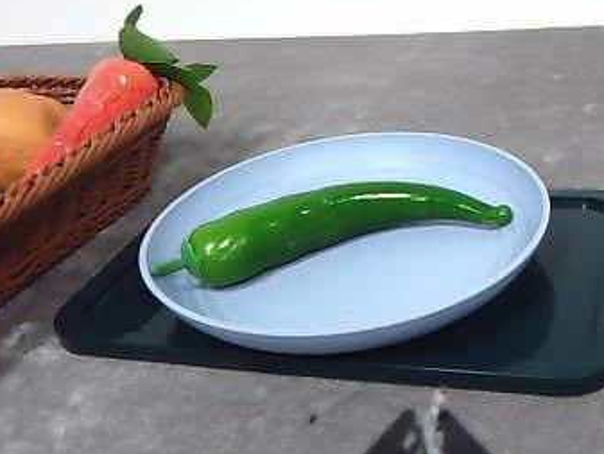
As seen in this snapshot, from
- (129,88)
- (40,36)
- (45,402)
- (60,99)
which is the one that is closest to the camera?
(45,402)

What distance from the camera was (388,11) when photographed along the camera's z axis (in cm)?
76.5

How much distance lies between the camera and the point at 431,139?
0.460 m

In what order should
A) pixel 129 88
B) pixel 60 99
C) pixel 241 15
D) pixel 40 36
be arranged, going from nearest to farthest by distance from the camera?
pixel 129 88, pixel 60 99, pixel 241 15, pixel 40 36

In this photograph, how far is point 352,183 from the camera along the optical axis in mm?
422

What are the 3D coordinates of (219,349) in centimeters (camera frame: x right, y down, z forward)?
(-3.6, 5.4, 36.6)

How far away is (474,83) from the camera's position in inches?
24.66

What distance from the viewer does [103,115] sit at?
0.489 m

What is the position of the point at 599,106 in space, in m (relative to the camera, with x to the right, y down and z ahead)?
(0.205, -0.084, 0.543)

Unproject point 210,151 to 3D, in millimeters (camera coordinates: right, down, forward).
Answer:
(-63, -53, 591)

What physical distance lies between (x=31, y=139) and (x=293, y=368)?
9.69 inches

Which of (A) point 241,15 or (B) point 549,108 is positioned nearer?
(B) point 549,108

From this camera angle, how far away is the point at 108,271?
0.444m

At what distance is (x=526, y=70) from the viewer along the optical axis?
24.87 inches

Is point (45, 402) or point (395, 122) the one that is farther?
point (395, 122)

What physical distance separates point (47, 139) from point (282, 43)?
0.342 meters

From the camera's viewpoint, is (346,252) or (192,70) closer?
(346,252)

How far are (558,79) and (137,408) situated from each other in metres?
0.410

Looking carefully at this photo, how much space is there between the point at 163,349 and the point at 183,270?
0.047m

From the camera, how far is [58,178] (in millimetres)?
425

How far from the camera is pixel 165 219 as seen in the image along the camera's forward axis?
429 millimetres

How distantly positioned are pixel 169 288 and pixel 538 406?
0.179 meters

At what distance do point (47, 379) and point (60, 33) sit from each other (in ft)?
1.991
